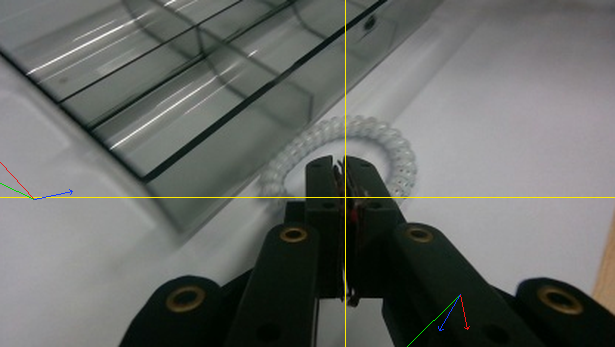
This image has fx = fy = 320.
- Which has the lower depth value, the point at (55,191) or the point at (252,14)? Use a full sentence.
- Comparing the point at (55,191) with the point at (252,14), the nearer to the camera is the point at (55,191).
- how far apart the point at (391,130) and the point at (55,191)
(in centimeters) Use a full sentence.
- The Euclidean distance from the point at (391,130) to the point at (55,191) measures 13.4 centimeters.
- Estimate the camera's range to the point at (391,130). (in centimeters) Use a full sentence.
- Along the camera's viewing axis, the point at (391,130) is 14.0 centimeters out.
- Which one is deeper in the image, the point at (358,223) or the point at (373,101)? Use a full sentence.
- Of the point at (373,101) and the point at (358,223), the one farther from the camera is the point at (373,101).
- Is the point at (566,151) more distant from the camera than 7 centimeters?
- yes
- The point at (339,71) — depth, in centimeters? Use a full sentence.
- In camera coordinates, the point at (339,71) has a depth of 12.2 centimeters.
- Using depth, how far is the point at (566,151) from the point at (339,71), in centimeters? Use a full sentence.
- A straight line from the point at (566,151) to the point at (339,71) would be 10.9 centimeters long.
